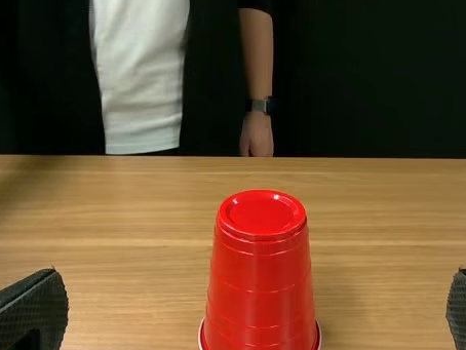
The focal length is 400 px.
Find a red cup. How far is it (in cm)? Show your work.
Pixel: (260, 335)
Edge pixels: (208, 294), (311, 282)
Size in pixels = √((311 - 208)² + (294 - 282)²) = 104 px
Physical size ≈ 7.6 cm
Distance from the camera = focal length × physical size / size in pixels = 400 × 7.6 / 104 = 29.2 cm
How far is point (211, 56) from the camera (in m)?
0.643
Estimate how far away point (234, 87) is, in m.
0.676
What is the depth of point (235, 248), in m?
0.265
